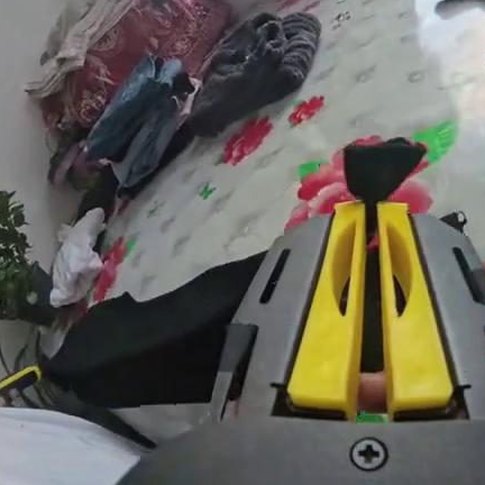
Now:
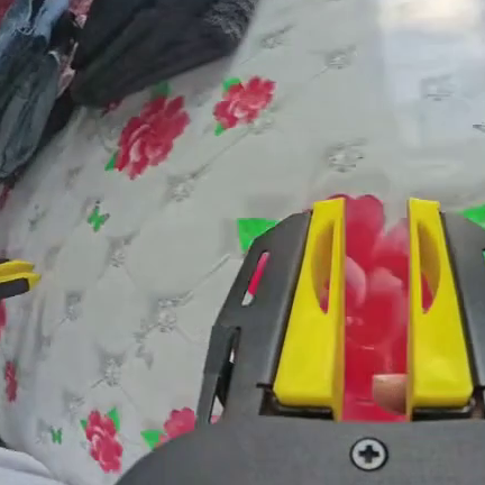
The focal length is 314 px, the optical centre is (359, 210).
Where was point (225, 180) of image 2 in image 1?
[292, 151]
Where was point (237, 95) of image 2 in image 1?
[302, 109]
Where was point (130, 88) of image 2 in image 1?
[229, 119]
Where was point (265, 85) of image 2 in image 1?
[319, 100]
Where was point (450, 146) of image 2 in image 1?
[422, 103]
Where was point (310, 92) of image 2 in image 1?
[344, 98]
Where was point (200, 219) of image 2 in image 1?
[275, 173]
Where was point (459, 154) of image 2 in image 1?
[426, 106]
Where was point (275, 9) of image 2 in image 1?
[326, 59]
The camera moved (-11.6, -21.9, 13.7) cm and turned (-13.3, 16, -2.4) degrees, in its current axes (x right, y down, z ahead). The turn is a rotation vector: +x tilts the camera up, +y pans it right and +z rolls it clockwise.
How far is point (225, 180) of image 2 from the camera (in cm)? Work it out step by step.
Match in image 1: (292, 151)
Lens distortion: too large to triangulate
Depth by eye: about 36.7 cm
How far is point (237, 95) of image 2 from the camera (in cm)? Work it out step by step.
Match in image 1: (302, 109)
Lens distortion: too large to triangulate
Depth by eye: about 41.7 cm
